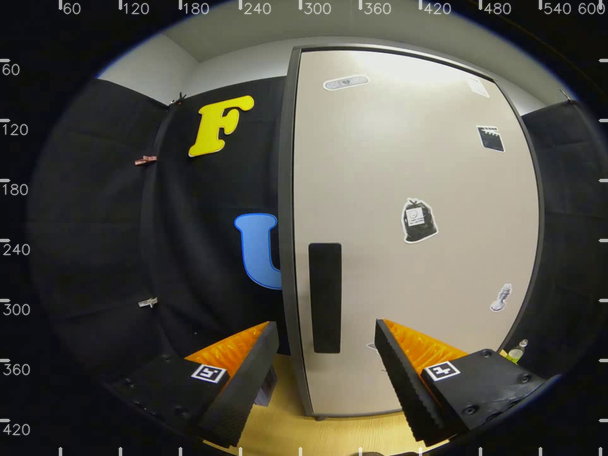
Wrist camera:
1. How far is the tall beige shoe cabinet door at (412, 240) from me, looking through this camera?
around 19.9 centimetres
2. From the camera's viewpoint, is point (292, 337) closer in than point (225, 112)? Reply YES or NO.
YES
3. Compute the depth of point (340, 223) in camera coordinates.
around 21.4 centimetres
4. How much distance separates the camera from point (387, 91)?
around 18.8 centimetres
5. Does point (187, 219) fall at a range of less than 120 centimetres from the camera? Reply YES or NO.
YES
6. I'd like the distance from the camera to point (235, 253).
around 72.4 centimetres
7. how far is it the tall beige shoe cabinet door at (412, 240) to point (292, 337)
around 21.8 centimetres
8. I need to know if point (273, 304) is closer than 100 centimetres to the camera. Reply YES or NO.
YES
